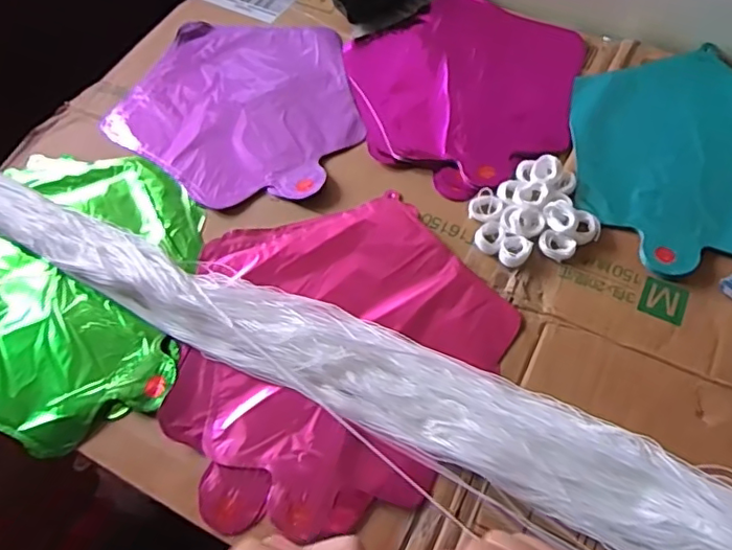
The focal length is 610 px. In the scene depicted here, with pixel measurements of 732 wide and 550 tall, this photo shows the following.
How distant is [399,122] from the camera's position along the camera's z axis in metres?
0.573

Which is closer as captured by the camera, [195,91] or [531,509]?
[531,509]

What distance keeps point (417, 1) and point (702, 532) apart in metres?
0.577

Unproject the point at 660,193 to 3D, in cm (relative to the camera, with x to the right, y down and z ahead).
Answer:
(25.5, -7.0, 50.7)

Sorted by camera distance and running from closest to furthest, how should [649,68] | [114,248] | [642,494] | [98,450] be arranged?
1. [642,494]
2. [98,450]
3. [114,248]
4. [649,68]

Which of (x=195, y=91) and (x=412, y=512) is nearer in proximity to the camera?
(x=412, y=512)

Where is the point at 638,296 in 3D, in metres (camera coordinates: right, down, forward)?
(0.216, 0.017, 0.468)

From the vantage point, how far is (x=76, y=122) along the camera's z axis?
62.9 centimetres

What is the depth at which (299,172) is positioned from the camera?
1.813ft

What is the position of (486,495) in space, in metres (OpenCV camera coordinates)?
(0.084, 0.151, 0.420)

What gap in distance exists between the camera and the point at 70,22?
3.375 ft

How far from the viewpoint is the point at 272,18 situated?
684 mm

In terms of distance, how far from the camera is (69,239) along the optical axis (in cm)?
52.0

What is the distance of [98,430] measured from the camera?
470mm

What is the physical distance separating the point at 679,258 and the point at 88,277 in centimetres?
47.4

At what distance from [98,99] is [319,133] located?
24.7cm

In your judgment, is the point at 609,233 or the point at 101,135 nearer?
the point at 609,233

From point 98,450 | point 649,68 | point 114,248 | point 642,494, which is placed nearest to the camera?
point 642,494

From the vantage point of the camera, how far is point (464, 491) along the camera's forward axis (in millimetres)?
423

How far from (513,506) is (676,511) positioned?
102 millimetres

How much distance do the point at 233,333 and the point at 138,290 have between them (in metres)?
0.085

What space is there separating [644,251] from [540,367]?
0.135 m

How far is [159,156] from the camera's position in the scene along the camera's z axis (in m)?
0.592
